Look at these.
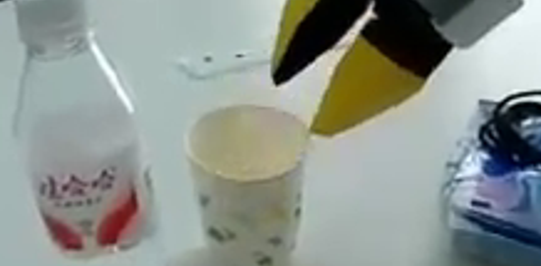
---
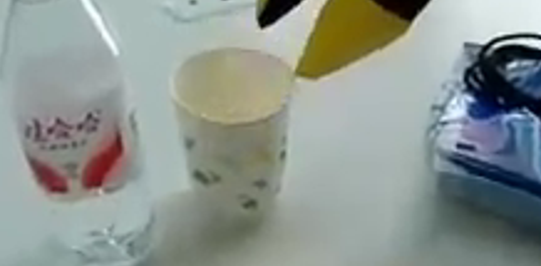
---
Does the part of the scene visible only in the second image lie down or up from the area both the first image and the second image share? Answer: Down
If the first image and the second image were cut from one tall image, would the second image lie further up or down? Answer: Down
